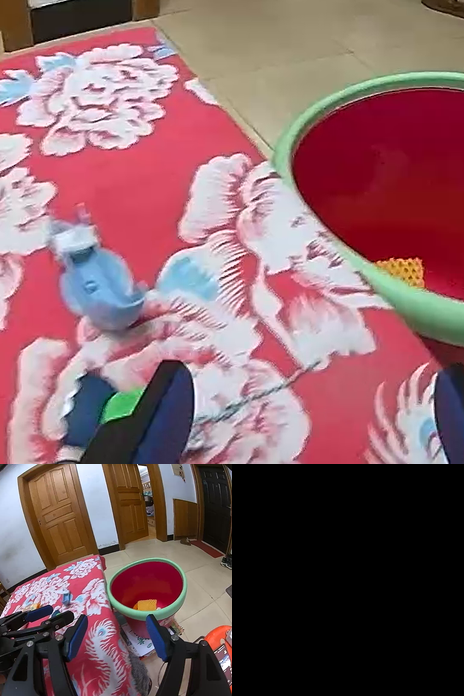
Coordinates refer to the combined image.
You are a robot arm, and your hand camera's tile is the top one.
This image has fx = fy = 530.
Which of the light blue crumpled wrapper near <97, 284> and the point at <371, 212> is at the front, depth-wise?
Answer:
light blue crumpled wrapper near <97, 284>
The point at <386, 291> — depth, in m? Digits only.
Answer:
0.253
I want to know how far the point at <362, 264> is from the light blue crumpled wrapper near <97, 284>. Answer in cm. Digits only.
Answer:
13.0
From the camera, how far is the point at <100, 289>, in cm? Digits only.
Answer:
22.3
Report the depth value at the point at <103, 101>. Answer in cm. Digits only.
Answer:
33.2
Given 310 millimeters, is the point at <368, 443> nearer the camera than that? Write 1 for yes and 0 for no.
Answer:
1
